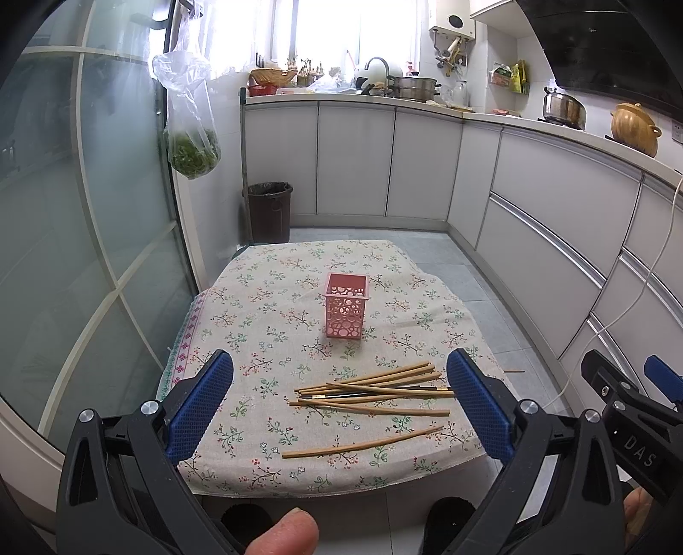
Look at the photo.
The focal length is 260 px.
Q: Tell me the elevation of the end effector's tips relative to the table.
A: About 11.3 in.
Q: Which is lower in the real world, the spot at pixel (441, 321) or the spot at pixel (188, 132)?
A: The spot at pixel (441, 321).
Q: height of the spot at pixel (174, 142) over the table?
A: About 14.7 in.
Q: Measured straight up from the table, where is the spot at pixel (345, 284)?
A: About 3.1 in.
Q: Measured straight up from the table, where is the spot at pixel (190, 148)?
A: About 14.1 in.
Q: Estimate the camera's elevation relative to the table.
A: About 15.4 in.
